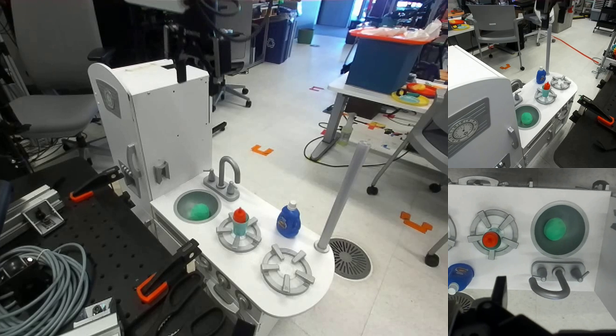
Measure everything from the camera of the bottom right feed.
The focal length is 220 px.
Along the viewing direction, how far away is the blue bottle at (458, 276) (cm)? The blue bottle at (458, 276) sits about 59.5 cm away.
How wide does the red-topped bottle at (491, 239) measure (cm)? Maybe 4.8 cm.
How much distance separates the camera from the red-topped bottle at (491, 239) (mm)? It's roughly 564 mm from the lens.
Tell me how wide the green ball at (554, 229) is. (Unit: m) I'd put it at 0.062 m.
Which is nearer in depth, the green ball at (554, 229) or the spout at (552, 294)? The spout sits closer.
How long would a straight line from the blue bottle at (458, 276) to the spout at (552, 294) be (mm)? Straight line: 269 mm.
